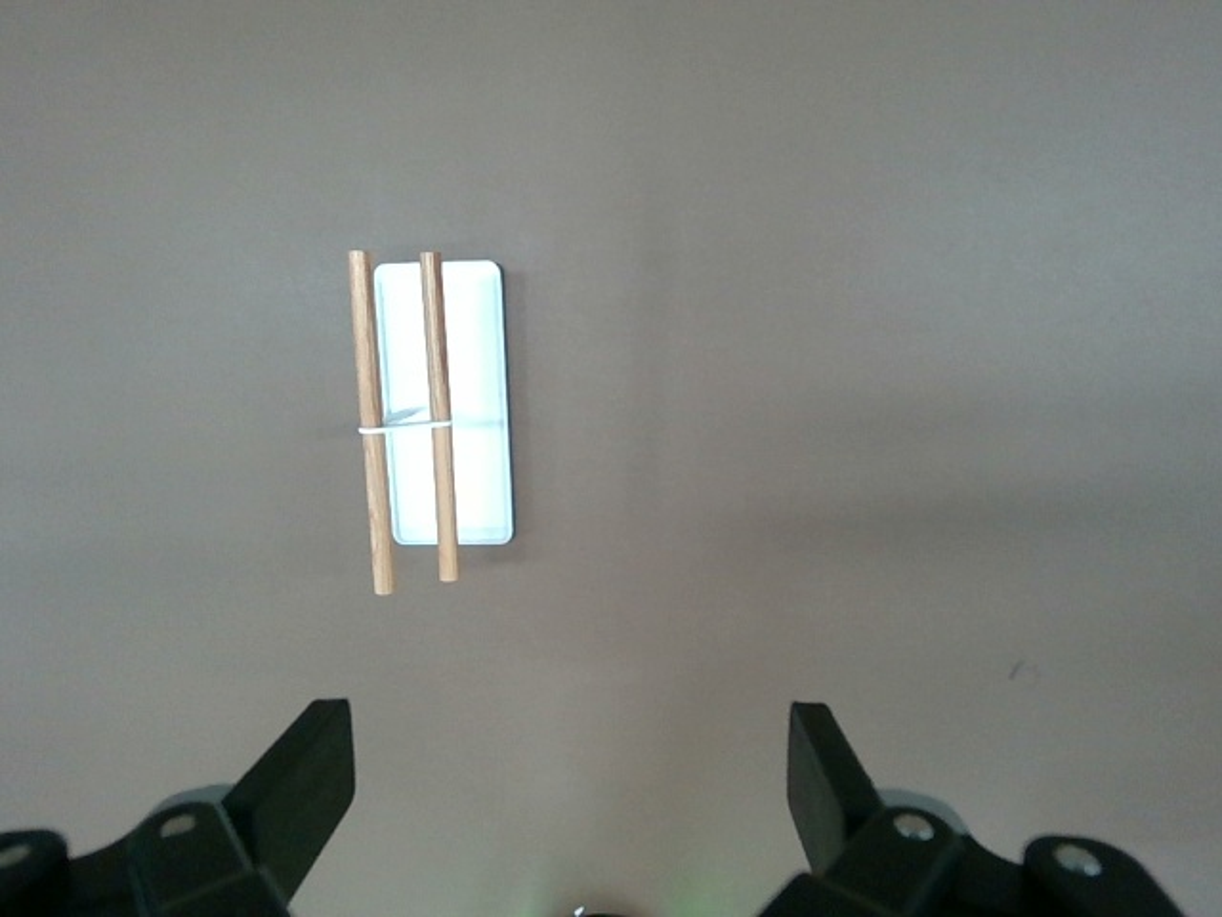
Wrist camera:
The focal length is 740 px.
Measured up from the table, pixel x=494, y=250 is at 0.000 metres.
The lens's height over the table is 0.631 metres.
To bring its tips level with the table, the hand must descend 0.480 metres.
